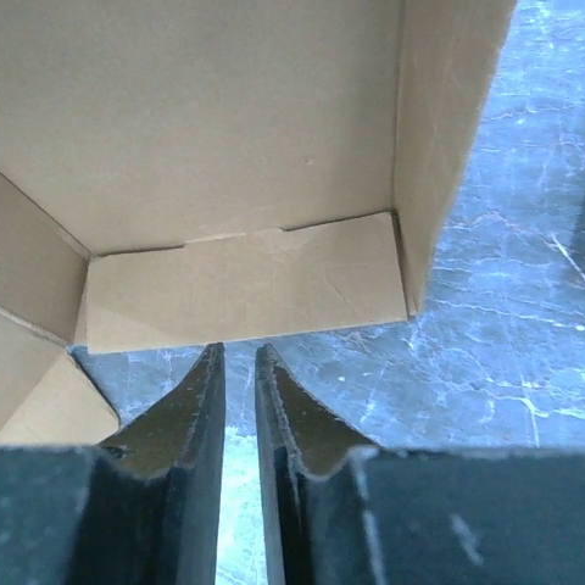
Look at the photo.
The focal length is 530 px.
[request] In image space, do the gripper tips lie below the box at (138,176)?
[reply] Yes
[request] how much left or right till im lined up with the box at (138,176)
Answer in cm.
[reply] Left: 4.7 cm
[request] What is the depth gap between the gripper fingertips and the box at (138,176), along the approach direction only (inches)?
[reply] 4.4 in
